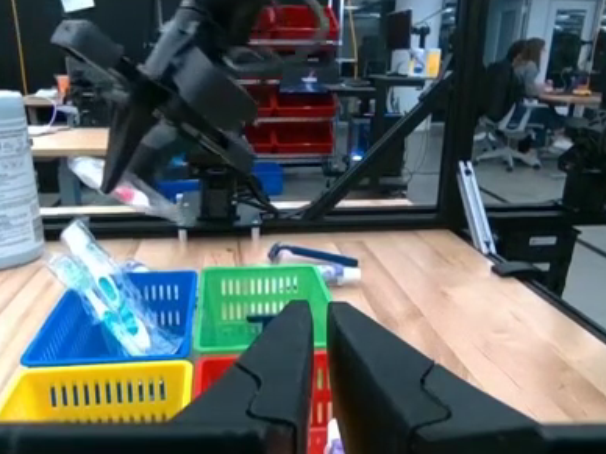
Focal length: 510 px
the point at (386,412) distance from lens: 6.8 cm
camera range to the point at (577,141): 82.0 cm
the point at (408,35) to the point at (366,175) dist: 309.0 cm
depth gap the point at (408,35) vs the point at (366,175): 276.3 cm
